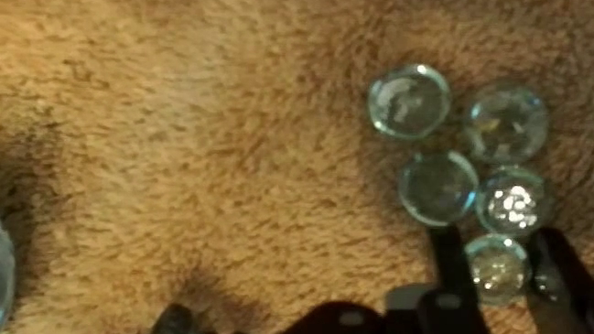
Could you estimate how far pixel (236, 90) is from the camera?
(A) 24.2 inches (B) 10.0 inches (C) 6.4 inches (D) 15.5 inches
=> C
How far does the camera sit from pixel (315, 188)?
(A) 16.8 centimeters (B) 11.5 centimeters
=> A
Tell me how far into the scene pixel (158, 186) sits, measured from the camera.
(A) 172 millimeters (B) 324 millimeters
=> A
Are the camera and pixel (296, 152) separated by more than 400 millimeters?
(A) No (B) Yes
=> A
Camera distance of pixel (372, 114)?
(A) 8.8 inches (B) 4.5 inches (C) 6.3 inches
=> C
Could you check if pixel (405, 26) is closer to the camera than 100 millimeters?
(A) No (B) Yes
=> A
